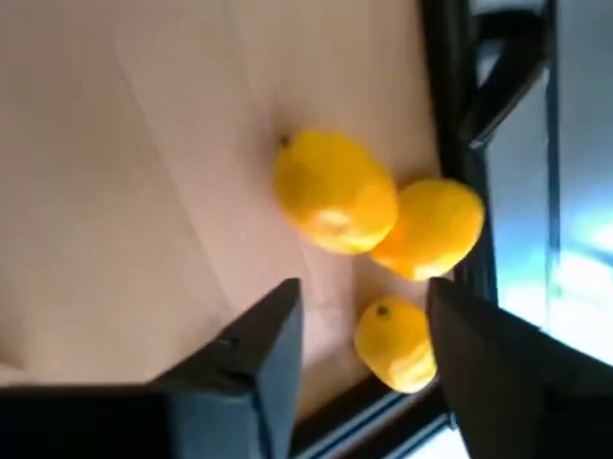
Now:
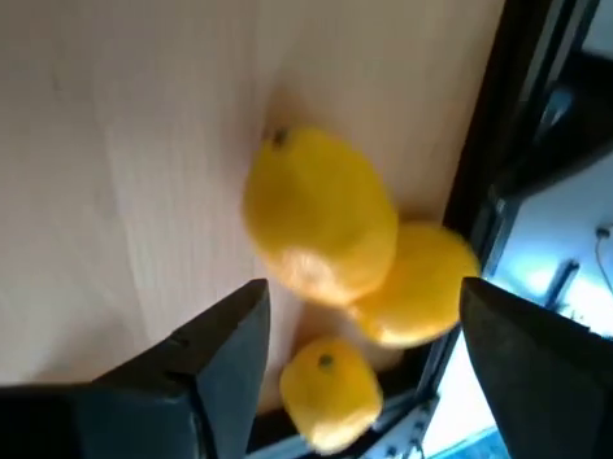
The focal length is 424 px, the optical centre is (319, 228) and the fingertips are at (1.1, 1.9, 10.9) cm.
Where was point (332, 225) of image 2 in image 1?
[339, 193]
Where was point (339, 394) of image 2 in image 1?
[402, 335]
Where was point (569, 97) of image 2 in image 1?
[499, 45]
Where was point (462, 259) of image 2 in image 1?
[458, 196]
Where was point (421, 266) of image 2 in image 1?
[422, 209]
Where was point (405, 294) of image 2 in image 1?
[419, 235]
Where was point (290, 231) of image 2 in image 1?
[311, 205]
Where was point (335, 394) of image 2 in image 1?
[399, 336]
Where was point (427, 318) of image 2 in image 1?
[446, 247]
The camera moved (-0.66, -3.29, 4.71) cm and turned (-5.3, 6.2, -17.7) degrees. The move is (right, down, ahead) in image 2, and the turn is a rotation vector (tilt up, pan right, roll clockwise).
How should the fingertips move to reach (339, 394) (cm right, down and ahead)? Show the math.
Match in image 1: (402, 335)
Lens distortion: small
Corrected for the turn = (402, 335) rotated by (5.3, -6.2, 17.7) degrees = (325, 306)
Disparity in y = 306 - 394 = -88 px
Pixels from centre = 306 - 228 = 78 px
Depth = (focal length * move down - pixels from centre * move ahead) / disparity = (424 * (-3.29) - 78 * 4.71) / (-88) = (-1394.96 - 367.38) / (-88) = -1762.34 / (-88) = 20.0 cm
Right of the camera = (x - centre x) * depth / focal length = (339 - 319) * 20.0 / 424 = 0.9 cm
Down from the camera = (y - centre y) * depth / focal length = (394 - 228) * 20.0 / 424 = 7.8 cm
Offset = (right, down, depth) - fingertips = (0.9, 7.8, 20.0) - (1.1, 1.9, 10.9) = (-0.2, 5.9, 9.1) cm
Between the fingers? no
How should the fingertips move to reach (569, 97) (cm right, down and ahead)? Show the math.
Match in image 1: (499, 45)
Lens distortion: small
Corrected for the turn = (499, 45) rotated by (5.3, -6.2, 17.7) degrees = (505, 64)
Disparity in x = 505 - 569 = -64 px
Pixels from centre = 505 - 319 = 186 px
Depth = (focal length * move right - pixels from centre * move ahead) / disparity = (424 * (-0.66) - 186 * 4.71) / (-64) = (-279.84 - 876.06) / (-64) = -1155.9 / (-64) = 18.1 cm
Right of the camera = (x - centre x) * depth / focal length = (569 - 319) * 18.1 / 424 = 10.7 cm
Down from the camera = (y - centre y) * depth / focal length = (97 - 228) * 18.1 / 424 = -5.6 cm
Offset = (right, down, depth) - fingertips = (10.7, -5.6, 18.1) - (1.1, 1.9, 10.9) = (9.6, -7.5, 7.2) cm
Between the fingers? no
